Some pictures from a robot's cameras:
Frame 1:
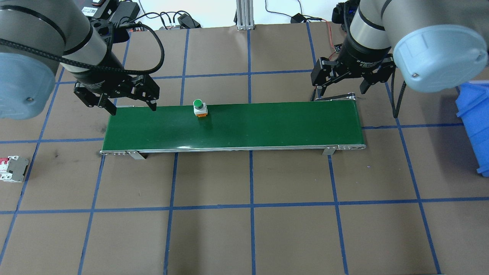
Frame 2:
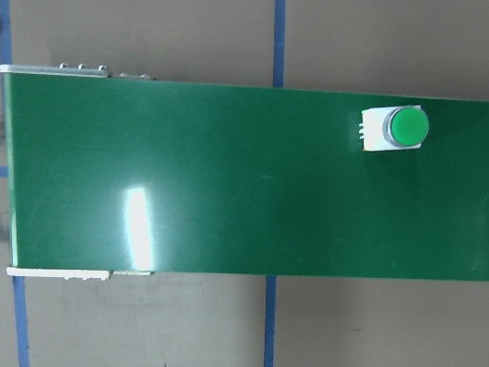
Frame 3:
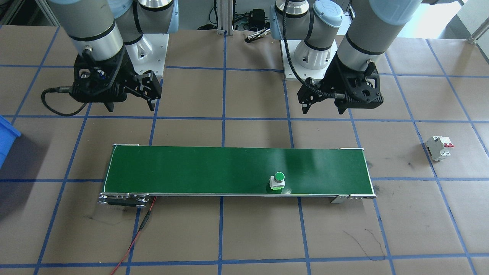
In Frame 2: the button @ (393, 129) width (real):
29 millimetres
